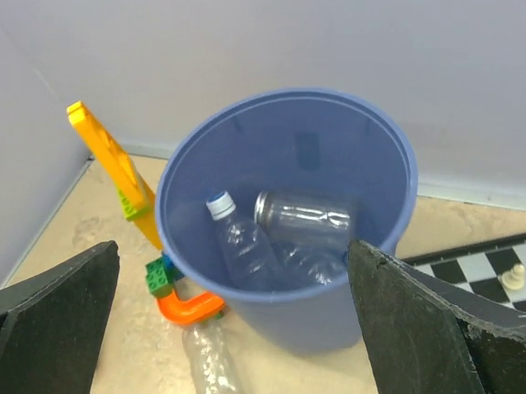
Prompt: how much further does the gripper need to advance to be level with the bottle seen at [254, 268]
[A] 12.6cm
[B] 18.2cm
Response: B

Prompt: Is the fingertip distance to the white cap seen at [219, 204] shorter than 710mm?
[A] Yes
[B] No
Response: A

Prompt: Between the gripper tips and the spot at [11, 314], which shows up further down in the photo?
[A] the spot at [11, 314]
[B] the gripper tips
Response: A

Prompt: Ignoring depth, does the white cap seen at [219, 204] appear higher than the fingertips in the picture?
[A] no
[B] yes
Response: B

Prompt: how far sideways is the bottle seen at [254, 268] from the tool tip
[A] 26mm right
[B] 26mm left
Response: A

